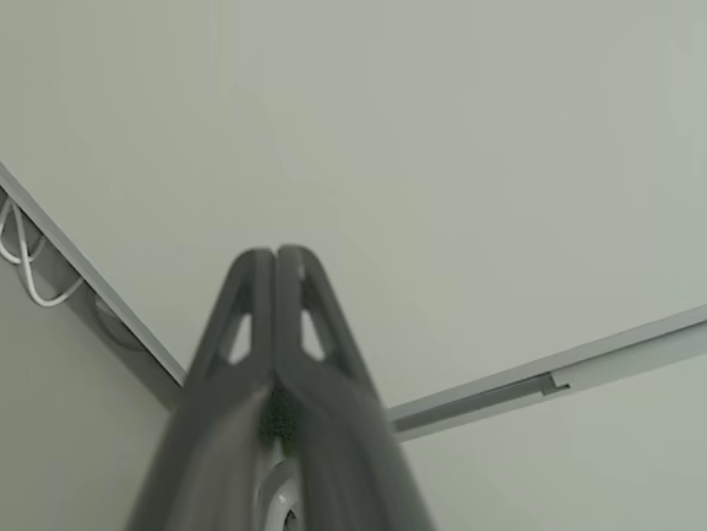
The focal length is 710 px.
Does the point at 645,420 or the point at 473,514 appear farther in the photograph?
the point at 473,514

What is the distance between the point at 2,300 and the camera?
769 mm

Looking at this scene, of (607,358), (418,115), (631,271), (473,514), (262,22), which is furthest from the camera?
(473,514)

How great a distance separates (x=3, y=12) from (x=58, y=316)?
0.374m

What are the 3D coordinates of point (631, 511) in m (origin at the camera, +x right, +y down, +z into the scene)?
(0.403, 0.356, 1.086)

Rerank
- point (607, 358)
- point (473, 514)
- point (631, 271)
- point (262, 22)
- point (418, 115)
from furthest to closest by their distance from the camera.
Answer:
point (473, 514) → point (607, 358) → point (631, 271) → point (418, 115) → point (262, 22)

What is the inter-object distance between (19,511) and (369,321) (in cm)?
42.9

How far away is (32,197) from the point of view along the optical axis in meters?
0.752

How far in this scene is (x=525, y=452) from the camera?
101.4 centimetres

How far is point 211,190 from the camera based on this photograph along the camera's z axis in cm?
75.3

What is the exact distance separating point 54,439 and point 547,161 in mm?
608

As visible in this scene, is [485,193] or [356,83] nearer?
[356,83]

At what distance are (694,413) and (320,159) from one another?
607 mm

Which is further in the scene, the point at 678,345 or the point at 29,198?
the point at 678,345

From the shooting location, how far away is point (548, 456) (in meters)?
1.019

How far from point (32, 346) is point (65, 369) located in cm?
5.4

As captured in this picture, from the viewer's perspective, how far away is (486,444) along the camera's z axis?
100.9 centimetres

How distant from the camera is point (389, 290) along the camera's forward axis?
2.757ft

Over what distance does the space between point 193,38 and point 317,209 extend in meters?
0.225

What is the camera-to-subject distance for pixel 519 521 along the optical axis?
1.108m

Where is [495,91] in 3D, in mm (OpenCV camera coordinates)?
(138, -170, 692)

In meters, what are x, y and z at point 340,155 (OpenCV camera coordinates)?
(-0.013, -0.115, 0.730)

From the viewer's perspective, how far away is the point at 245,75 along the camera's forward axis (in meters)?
0.675
